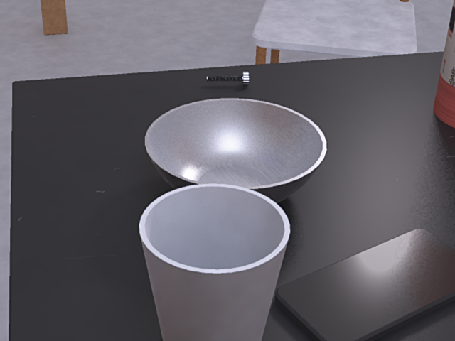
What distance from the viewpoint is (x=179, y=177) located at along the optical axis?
0.566m

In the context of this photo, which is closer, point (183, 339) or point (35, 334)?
point (183, 339)

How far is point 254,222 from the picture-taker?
473 mm

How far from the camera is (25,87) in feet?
2.588

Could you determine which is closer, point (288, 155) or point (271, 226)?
point (271, 226)

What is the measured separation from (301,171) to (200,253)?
6.59 inches

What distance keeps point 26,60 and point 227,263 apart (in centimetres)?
265.2

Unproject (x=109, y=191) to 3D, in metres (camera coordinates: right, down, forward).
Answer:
(-0.097, 0.017, 0.632)

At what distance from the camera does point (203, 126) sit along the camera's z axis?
0.672 m

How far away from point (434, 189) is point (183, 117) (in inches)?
8.71

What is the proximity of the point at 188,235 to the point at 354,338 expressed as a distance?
123mm

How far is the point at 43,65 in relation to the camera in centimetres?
295.5

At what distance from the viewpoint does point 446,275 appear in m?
0.540

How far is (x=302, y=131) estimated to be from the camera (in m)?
0.650

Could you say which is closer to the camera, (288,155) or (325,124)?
(288,155)

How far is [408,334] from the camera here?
0.501 metres

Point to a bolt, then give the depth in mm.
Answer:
(232,78), 802 mm

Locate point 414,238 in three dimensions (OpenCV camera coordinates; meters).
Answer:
(0.140, 0.051, 0.576)
